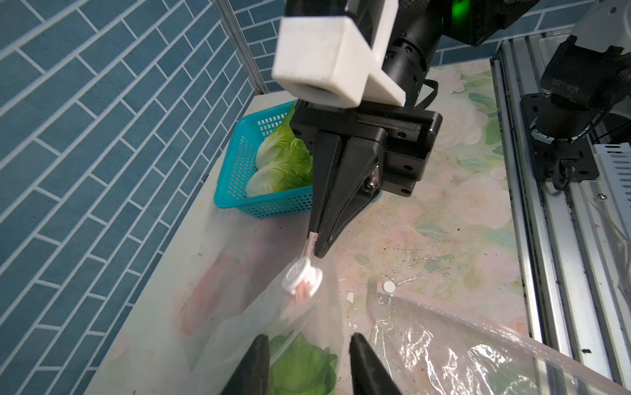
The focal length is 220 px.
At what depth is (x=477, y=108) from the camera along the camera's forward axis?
1.546 ft

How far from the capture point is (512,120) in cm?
44.2

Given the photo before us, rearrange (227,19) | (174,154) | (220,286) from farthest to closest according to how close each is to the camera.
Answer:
1. (227,19)
2. (174,154)
3. (220,286)

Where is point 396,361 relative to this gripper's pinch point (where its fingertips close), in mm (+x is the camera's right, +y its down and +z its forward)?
(121, 141, 208)

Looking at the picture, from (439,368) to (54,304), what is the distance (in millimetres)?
628

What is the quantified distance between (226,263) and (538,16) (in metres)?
0.85

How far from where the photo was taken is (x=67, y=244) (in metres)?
0.40

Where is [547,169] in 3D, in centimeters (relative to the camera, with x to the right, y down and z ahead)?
(39.3, -6.6, 36.3)

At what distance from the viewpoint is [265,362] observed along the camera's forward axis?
0.08 m

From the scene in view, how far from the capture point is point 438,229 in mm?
373

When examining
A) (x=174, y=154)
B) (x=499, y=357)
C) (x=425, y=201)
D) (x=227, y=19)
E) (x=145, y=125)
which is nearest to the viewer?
(x=499, y=357)

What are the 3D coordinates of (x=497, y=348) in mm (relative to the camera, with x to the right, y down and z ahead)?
(242, 162, 281)

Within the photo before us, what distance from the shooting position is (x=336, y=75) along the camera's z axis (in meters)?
0.08

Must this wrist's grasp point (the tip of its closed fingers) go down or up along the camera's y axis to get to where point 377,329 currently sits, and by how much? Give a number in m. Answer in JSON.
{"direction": "down", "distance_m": 0.113}

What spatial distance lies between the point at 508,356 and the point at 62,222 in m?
0.71

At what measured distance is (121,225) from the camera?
0.47m

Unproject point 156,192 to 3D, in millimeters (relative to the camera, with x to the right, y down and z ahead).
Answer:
(-366, -44, 532)

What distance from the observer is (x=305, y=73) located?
81 millimetres

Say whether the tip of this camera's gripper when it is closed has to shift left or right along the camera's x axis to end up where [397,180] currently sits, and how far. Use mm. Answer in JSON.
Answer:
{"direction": "right", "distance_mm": 67}

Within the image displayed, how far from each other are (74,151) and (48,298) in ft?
0.80

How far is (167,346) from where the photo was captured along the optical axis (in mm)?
424

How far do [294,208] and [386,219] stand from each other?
7.01 inches

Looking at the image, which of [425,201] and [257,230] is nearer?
[425,201]

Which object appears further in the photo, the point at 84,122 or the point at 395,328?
the point at 84,122

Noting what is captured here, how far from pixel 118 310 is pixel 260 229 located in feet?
1.14

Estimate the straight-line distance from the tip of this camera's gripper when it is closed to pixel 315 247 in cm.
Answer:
6.1

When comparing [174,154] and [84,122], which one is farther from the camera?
[174,154]
